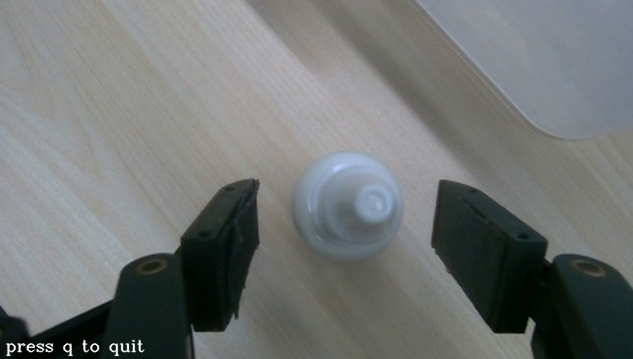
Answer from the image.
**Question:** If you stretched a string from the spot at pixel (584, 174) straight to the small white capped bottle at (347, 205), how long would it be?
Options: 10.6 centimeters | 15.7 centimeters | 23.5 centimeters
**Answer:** 10.6 centimeters

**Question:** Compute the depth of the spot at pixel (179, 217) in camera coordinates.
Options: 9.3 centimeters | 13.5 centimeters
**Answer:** 13.5 centimeters

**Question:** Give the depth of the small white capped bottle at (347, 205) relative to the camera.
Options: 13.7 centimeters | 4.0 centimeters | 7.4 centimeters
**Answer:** 13.7 centimeters

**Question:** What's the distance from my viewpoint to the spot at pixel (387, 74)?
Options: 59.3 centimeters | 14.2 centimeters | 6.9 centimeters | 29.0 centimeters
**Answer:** 14.2 centimeters

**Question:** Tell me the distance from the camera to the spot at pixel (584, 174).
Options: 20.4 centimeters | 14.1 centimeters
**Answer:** 14.1 centimeters

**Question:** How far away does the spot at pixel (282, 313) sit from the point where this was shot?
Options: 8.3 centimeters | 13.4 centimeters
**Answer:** 13.4 centimeters

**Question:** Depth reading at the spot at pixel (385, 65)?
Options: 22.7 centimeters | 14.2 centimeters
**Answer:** 14.2 centimeters

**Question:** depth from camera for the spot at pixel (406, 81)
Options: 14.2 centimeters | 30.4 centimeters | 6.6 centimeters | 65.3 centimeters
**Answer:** 14.2 centimeters

